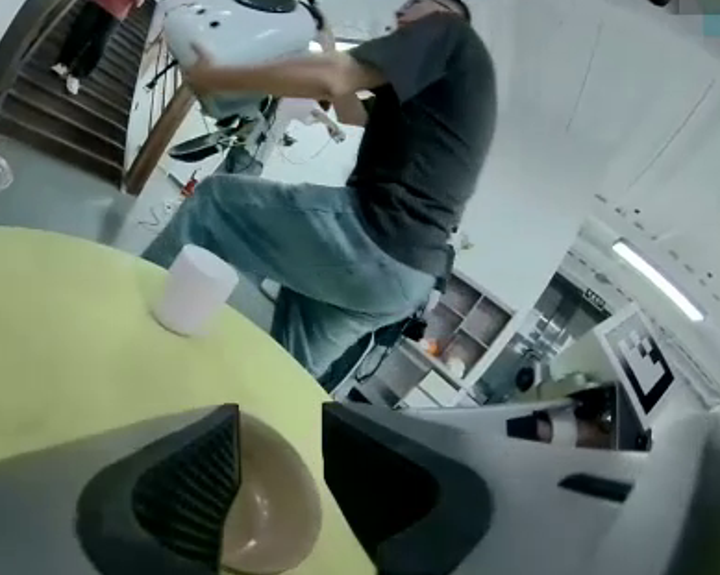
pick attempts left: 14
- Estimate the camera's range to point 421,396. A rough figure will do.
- 1.8 m
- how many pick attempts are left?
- There are 14 pick attempts left.
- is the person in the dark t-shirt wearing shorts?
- No, they're wearing long blue jeans.
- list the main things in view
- gripper jaws, yellow-green table, white cylinder, bowl, person in jeans, stairs, shelves, ceiling light
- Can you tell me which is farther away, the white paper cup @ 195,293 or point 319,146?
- Point 319,146
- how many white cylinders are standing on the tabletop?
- There is one white cylinder on the tabletop.
